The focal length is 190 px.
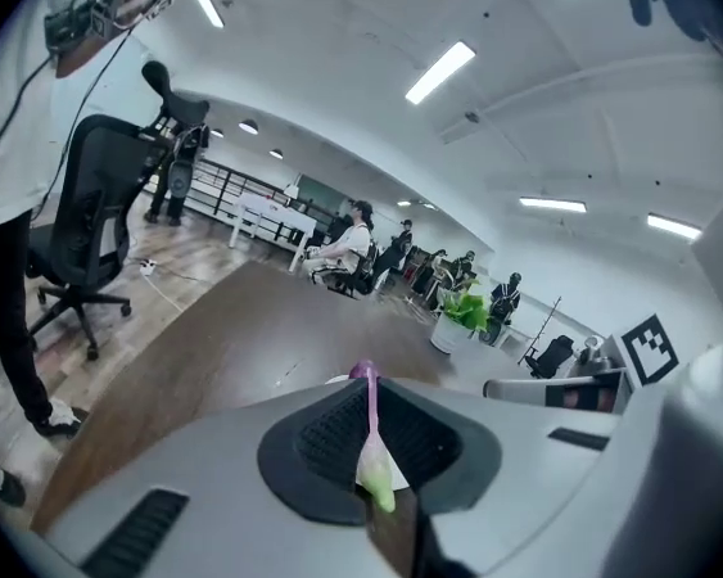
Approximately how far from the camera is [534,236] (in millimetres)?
3457

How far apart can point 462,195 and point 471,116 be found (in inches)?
92.61

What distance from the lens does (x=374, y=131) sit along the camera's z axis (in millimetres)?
2988

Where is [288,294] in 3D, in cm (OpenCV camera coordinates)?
(-17.2, 1.4, 44.2)

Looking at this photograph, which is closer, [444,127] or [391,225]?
[444,127]

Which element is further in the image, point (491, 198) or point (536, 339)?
point (491, 198)

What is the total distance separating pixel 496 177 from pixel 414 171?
1.79m

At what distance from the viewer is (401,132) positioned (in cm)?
305.5

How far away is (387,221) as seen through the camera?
195.98 inches

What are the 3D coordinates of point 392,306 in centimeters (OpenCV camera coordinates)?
(54.4, 30.9, 339.3)

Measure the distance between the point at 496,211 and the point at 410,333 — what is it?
524.0 centimetres

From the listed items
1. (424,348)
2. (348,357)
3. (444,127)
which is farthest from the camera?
(444,127)

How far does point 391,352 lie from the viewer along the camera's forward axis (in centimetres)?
41.0

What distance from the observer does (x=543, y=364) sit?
2455 millimetres

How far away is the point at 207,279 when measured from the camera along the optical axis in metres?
1.52

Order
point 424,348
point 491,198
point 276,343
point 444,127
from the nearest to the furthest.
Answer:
point 276,343, point 424,348, point 444,127, point 491,198

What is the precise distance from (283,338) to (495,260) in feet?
17.65

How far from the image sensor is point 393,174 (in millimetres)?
3317

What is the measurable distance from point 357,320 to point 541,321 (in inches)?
171.99

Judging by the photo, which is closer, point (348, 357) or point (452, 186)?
point (348, 357)

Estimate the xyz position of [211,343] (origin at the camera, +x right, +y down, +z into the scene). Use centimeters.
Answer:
(-19.2, 7.1, 21.1)

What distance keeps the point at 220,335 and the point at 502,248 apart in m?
5.56

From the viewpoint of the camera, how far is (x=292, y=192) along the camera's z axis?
8.735 ft
